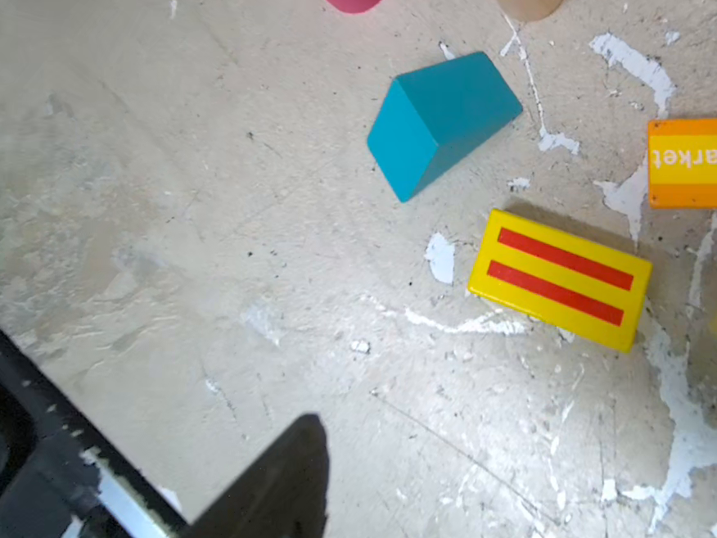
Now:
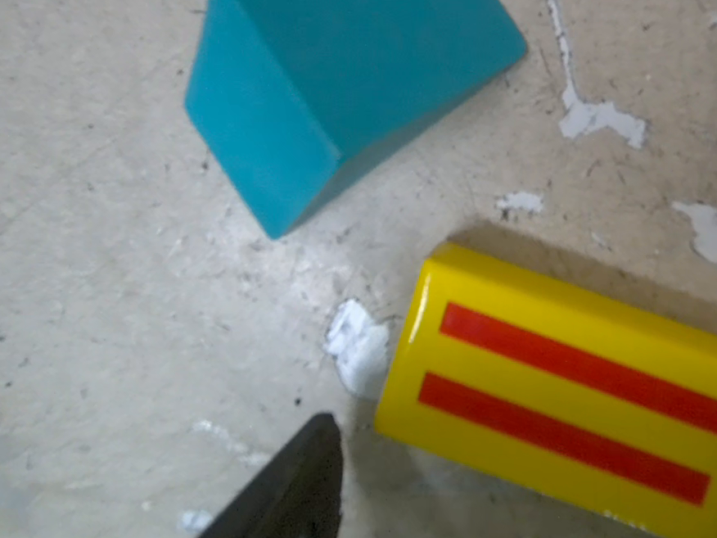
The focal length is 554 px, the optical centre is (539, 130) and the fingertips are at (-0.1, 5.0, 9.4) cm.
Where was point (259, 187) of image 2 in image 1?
[398, 176]
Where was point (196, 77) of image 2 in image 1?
[375, 126]
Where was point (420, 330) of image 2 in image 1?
[487, 239]
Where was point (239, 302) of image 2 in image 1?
[385, 234]
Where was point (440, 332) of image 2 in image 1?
[497, 241]
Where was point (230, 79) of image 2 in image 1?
[393, 122]
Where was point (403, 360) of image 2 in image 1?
[480, 254]
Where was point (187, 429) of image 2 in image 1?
[357, 298]
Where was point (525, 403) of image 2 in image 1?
[537, 275]
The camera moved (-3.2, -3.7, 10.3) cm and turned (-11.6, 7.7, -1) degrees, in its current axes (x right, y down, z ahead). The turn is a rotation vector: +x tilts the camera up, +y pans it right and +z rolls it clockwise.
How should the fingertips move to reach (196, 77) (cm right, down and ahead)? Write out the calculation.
In image 1: (375, 126)
Lens distortion: small
With the camera's turn undone = (375, 126) rotated by (11.6, -7.7, 1) degrees = (286, 5)
Disparity in x = 286 - 196 = 90 px
Pixels from centre = 286 - 539 = -253 px
Depth = (focal length × move right - pixels from centre × move ahead) / disparity = (554 × (-3.2) - (-253) × 10.3) / 90 = (-1772.8 - (-2605.9)) / 90 = 833.1 / 90 = 9.3 cm
Right of the camera = (x - centre x) × depth / focal length = (196 - 539) × 9.3 / 554 = -5.8 cm
Down from the camera = (y - centre y) × depth / focal length = (77 - 130) × 9.3 / 554 = -0.9 cm
Offset = (right, down, depth) - fingertips = (-5.8, -0.9, 9.3) - (-0.1, 5.0, 9.4) = (-5.7, -5.9, -0.1) cm
Between the fingers? no
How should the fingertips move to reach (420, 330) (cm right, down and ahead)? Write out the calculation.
In image 1: (487, 239)
Lens distortion: small
With the camera's turn undone = (487, 239) rotated by (11.6, -7.7, 1) degrees = (411, 125)
Disparity in y = 125 - 330 = -205 px
Pixels from centre = 125 - 130 = -5 px
Depth = (focal length × move down - pixels from centre × move ahead) / disparity = (554 × (-3.7) - (-5) × 10.3) / (-205) = (-2049.8 - (-51.5)) / (-205) = -1998.3 / (-205) = 9.7 cm
Right of the camera ≈ -2.1 cm
Down from the camera ≈ 3.3 cm
Offset = (right, down, depth) - fingertips = (-2.1, 3.3, 9.7) - (-0.1, 5.0, 9.4) = (-2.0, -1.7, 0.3) cm
Between the fingers? maybe
